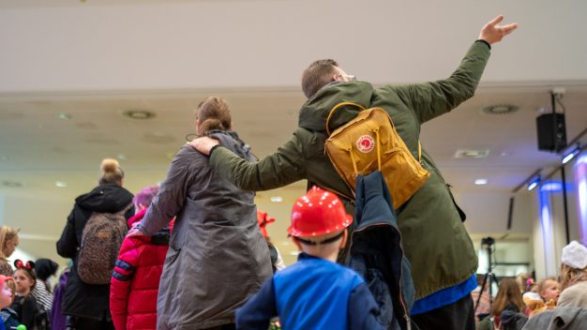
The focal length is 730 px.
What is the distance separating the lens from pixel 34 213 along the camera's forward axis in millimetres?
16468

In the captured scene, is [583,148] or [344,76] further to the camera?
[583,148]

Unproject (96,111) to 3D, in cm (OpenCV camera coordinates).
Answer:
(-241, -66, 883)

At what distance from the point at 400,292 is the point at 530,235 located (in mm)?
14176

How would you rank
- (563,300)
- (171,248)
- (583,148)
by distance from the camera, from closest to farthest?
(171,248) → (563,300) → (583,148)

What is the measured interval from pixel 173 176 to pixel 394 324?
4.01ft

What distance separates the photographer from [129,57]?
7817mm

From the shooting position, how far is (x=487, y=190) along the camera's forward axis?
14850 mm

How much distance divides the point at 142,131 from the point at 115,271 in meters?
7.07

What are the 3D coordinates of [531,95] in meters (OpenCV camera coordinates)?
(2.63, -0.77, 8.12)

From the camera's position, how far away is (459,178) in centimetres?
1335

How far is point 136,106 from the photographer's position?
8.63m

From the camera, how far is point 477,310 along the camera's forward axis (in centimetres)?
780

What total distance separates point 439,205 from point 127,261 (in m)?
1.58

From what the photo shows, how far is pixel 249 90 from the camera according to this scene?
7.81m

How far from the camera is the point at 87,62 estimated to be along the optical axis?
783 cm

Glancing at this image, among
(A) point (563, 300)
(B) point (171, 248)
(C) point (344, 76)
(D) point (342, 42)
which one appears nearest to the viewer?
(C) point (344, 76)

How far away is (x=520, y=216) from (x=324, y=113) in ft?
45.2

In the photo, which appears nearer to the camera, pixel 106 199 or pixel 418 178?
pixel 418 178

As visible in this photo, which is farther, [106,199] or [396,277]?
[106,199]

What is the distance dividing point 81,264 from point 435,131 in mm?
7044

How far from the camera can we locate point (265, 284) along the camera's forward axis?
6.19 ft

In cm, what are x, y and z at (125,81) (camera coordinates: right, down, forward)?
(-181, -90, 778)
